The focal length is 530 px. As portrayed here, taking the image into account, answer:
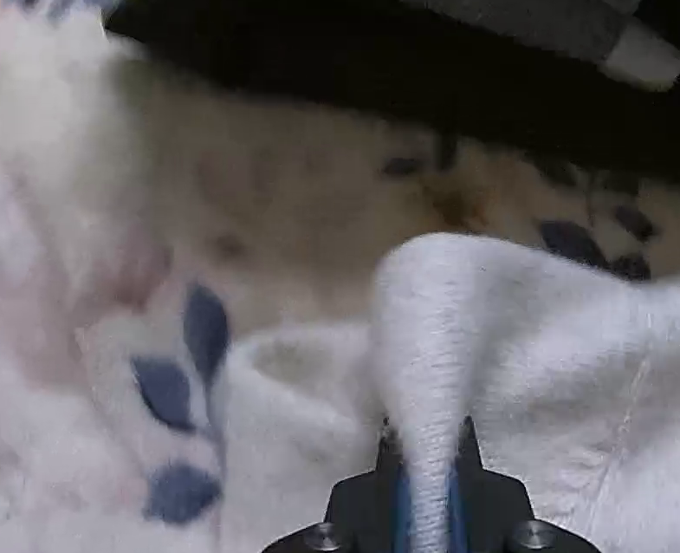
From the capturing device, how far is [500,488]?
0.303 ft

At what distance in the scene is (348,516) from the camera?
9.0 centimetres

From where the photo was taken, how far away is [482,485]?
9.3cm

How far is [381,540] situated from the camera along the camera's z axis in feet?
0.267

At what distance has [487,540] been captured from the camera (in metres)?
0.079

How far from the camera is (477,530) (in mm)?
81
